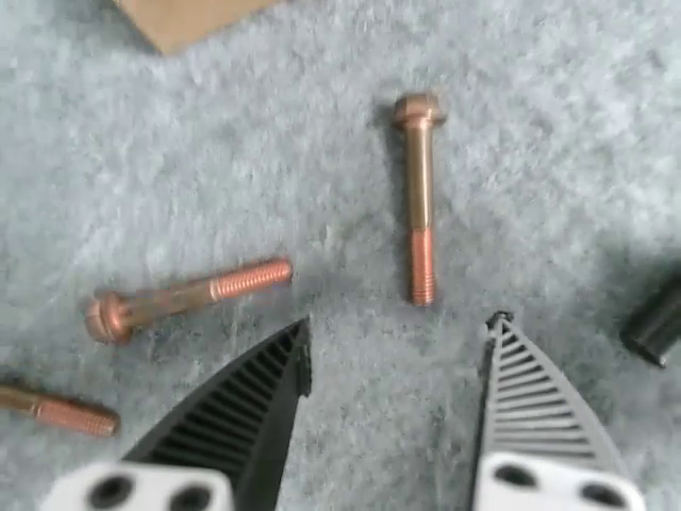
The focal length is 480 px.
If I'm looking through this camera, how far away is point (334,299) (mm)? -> Point (334,299) sits about 182 millimetres away.
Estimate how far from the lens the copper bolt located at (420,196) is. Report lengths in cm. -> It's about 17.3 centimetres away.
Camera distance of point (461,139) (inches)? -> I'd estimate 7.1 inches.
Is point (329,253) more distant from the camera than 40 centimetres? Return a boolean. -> false
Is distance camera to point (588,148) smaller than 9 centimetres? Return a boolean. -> false
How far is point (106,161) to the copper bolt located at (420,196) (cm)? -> It's about 12.1 centimetres.
